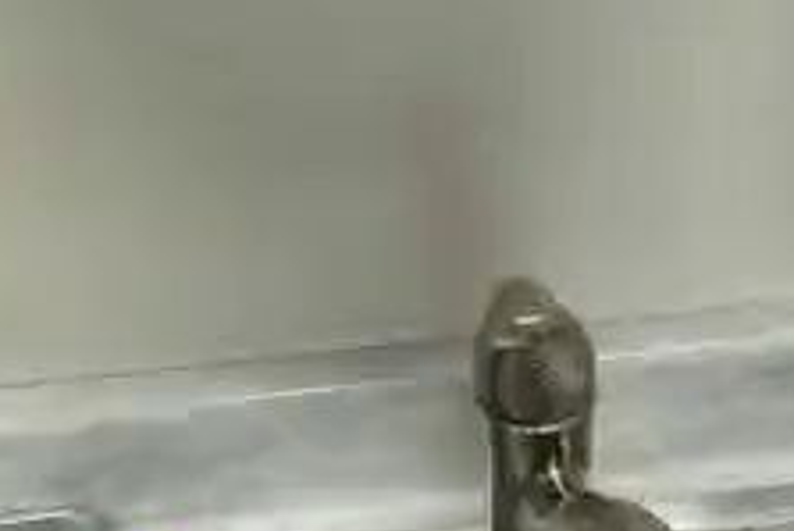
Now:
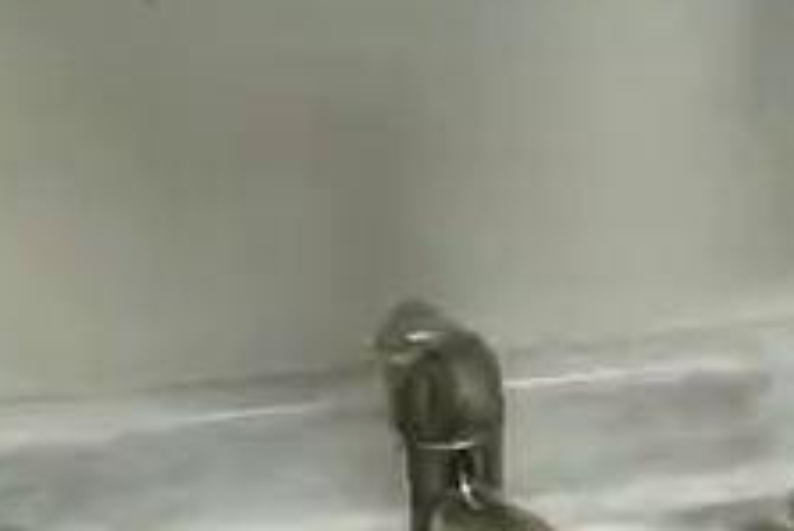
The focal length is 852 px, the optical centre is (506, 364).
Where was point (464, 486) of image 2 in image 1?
[552, 471]
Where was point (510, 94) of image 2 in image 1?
[600, 52]
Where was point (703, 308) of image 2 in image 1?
[792, 279]
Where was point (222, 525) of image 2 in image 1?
[297, 504]
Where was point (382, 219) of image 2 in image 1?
[460, 187]
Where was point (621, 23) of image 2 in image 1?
out of view
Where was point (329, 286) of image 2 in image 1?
[403, 258]
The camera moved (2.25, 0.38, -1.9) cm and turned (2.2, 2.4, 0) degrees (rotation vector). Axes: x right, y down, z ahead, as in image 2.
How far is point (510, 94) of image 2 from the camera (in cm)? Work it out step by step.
In image 1: (600, 52)
Lens distortion: small
With the camera's turn undone = (600, 52) rotated by (-2.2, -2.4, 0) degrees = (563, 90)
Shift in x = 563 − 510 = 53 px
Pixels from centre = 563 − 506 = 57 px
Depth = (focal length × move right − pixels from centre × move ahead) ÷ shift = (852 × 2.25 − 57 × (-1.9)) ÷ 53 = (1917 − (-108.3)) ÷ 53 = 2025.3 ÷ 53 = 38.2 cm
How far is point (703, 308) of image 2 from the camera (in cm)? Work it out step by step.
In image 1: (792, 279)
Lens distortion: small
With the camera's turn undone = (792, 279) rotated by (-2.2, -2.4, 0) degrees = (752, 313)
Shift in x = 752 − 703 = 49 px
Pixels from centre = 752 − 506 = 246 px
Depth = (focal length × move right − pixels from centre × move ahead) ÷ shift = (852 × 2.25 − 246 × (-1.9)) ÷ 49 = (1917 − (-467.4)) ÷ 49 = 2384.4 ÷ 49 = 48.7 cm
